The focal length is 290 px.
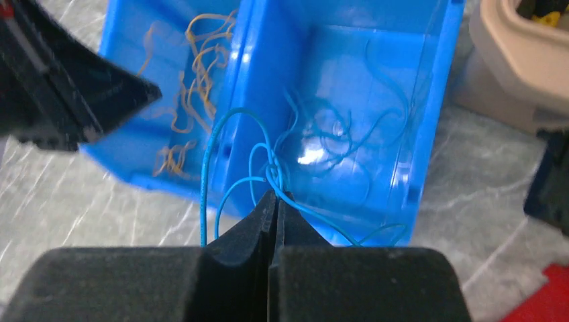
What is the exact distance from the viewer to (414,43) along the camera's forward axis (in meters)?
0.299

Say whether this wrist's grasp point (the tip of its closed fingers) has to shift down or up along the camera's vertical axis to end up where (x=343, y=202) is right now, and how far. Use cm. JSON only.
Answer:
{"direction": "down", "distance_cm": 2.8}

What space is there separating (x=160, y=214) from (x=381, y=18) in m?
0.348

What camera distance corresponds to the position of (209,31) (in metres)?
0.367

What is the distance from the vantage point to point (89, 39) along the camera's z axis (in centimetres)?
42.8

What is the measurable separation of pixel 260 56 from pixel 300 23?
0.093 m

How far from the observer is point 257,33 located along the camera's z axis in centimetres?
22.9

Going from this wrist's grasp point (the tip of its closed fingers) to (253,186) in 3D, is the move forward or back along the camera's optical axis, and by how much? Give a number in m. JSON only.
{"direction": "forward", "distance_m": 0.130}

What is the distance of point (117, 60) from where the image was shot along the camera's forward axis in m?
0.284

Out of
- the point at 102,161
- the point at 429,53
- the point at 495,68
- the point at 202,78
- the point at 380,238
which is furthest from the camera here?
the point at 202,78

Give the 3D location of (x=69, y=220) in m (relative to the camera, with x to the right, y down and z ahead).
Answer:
(-0.326, 0.090, 0.427)

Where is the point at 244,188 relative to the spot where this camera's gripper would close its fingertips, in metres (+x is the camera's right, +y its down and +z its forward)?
(-0.035, 0.008, 0.114)

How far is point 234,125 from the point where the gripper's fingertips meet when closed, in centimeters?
10.2

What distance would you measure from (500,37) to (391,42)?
0.623 ft

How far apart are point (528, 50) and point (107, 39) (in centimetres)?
32.0

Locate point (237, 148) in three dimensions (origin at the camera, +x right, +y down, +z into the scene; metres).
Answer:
(-0.042, -0.009, 0.238)

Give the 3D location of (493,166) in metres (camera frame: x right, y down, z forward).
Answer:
(0.196, 0.006, 0.278)

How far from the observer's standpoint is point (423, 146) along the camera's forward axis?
0.632 ft

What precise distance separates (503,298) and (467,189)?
105mm

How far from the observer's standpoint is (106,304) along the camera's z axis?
0.096 feet

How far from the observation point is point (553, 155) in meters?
0.156

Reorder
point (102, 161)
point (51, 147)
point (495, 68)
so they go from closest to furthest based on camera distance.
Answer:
point (495, 68), point (51, 147), point (102, 161)

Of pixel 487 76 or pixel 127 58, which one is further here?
pixel 127 58

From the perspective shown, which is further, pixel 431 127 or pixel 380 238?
pixel 380 238

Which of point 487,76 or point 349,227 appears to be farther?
point 349,227

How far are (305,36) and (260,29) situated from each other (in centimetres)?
11.1

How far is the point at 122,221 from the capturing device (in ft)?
1.308
